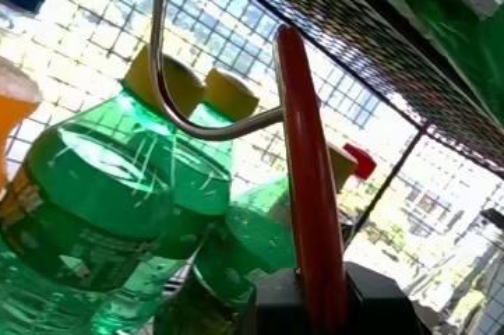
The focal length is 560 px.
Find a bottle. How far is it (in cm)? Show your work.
Location: (88, 203)
Endpoints: (10, 187), (139, 258)
Apparent size = sqrt((139 - 10)**2 + (258 - 187)**2) = 147 px
Physical size ~ 5.7 cm
Distance from the camera = focal length * physical size / apparent size = 560 * 5.7 / 147 = 21.7 cm
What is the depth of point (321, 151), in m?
0.076
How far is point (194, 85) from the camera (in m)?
0.222
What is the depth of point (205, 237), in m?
0.289
